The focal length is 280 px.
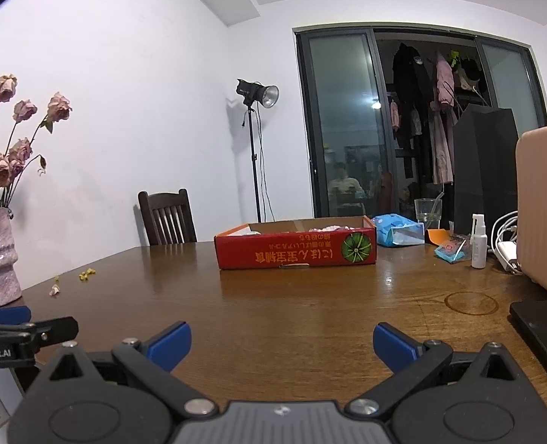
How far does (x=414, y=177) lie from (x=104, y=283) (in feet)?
12.057

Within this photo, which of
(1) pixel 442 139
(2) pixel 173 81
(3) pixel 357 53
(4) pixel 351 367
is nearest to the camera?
(4) pixel 351 367

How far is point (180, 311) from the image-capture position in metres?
0.371

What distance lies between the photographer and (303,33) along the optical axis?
6.744 ft

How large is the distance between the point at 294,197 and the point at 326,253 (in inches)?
65.49

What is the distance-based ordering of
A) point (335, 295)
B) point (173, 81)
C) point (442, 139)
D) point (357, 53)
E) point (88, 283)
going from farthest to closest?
1. point (442, 139)
2. point (357, 53)
3. point (173, 81)
4. point (88, 283)
5. point (335, 295)

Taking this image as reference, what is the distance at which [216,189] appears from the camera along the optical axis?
6.321 feet

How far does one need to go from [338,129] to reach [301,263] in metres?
1.887

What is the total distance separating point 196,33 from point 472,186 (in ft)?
6.536

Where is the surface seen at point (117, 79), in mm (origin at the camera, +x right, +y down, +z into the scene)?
(-689, -661, 998)

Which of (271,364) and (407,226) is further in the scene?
(407,226)

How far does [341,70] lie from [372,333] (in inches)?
92.04

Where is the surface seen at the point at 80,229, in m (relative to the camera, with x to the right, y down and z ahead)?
(-0.688, 0.003, 0.834)

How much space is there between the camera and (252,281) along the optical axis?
1.559 feet

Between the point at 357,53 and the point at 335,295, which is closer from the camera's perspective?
the point at 335,295

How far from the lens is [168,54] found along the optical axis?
135.7 cm

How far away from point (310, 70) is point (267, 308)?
89.27 inches

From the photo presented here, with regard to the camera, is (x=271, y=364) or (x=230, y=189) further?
(x=230, y=189)

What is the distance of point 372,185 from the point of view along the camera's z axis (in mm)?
2178

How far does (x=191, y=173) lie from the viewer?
63.91 inches

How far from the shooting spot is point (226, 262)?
0.571 metres

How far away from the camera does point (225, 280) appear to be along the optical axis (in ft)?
1.636

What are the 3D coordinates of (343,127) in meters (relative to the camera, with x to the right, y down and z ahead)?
(0.555, -0.779, 2.149)
